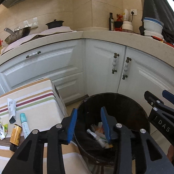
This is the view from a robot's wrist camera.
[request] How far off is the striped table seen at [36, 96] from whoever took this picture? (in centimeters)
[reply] 23.0 cm
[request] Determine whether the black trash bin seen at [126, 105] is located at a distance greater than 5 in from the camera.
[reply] Yep
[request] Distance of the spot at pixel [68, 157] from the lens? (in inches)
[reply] 4.0 in
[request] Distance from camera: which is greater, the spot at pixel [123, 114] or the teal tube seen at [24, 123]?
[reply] The spot at pixel [123, 114]
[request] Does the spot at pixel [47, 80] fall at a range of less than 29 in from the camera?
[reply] Yep
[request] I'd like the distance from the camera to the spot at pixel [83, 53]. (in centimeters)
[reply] 66.1 cm
